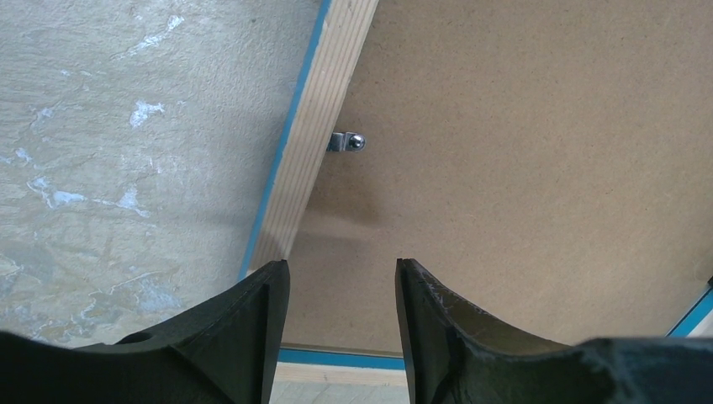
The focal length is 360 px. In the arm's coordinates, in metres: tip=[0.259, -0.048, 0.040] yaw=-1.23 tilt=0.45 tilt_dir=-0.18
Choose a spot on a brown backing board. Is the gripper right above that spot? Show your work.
Brown backing board: at (528, 178)
Going straight down, the gripper lands at: (332, 234)
Error right in the picture ≈ 0.101 m
Error up in the picture ≈ 0.021 m
Picture right, in the arm's axes = (cos(yaw), sin(yaw)) = (cos(-1.23), sin(-1.23)) = (0.334, -0.942)
Picture up, in the arm's axes = (-sin(yaw), cos(yaw)) = (0.942, 0.334)
Move = error right · picture right + error up · picture up = 0.101 · (0.334, -0.942) + 0.021 · (0.942, 0.334) = (0.054, -0.088) m
Goal = tip + move = (0.259, -0.048) + (0.054, -0.088) = (0.313, -0.136) m
Distance to move = √(0.054² + (-0.088)²) = 0.103 m
Lined up (within 0.02 m)? 0.103 ≥ 0.02, so no
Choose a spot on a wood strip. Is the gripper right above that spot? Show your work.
Wood strip: at (305, 147)
Going straight down, the gripper lands at: (332, 234)
Error right in the picture ≈ -0.010 m
Error up in the picture ≈ 0.044 m
Picture right, in the arm's axes = (cos(yaw), sin(yaw)) = (cos(-1.23), sin(-1.23)) = (0.334, -0.942)
Picture up, in the arm's axes = (-sin(yaw), cos(yaw)) = (0.942, 0.334)
Move = error right · picture right + error up · picture up = -0.010 · (0.334, -0.942) + 0.044 · (0.942, 0.334) = (0.038, 0.024) m
Goal = tip + move = (0.259, -0.048) + (0.038, 0.024) = (0.297, -0.024) m
Distance to move = √(0.038² + 0.024²) = 0.045 m
Lined up (within 0.02 m)? 0.045 ≥ 0.02, so no
